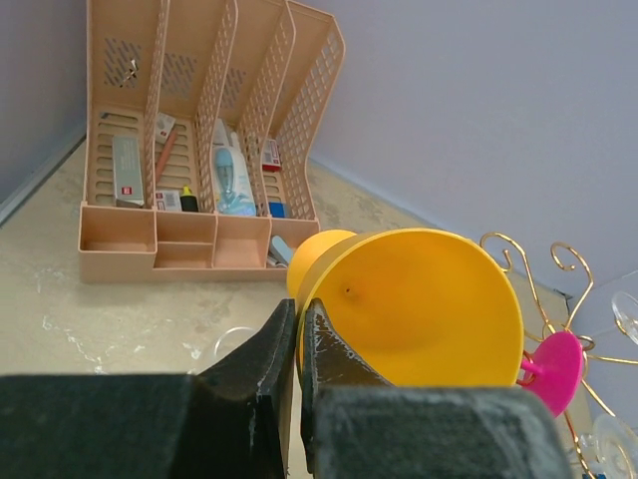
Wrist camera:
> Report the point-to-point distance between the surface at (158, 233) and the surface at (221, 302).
My estimate is 135 mm.
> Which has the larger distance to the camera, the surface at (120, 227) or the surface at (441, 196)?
That's the surface at (441, 196).
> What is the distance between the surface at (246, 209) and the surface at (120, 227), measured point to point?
Close to 187 mm.
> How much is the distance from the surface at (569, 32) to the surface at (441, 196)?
That's roughly 367 mm.
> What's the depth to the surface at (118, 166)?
Its depth is about 538 mm.
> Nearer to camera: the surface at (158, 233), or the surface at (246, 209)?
It's the surface at (158, 233).
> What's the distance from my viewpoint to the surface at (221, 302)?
The depth is 570 mm.
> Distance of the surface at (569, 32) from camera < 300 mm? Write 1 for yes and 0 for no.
0
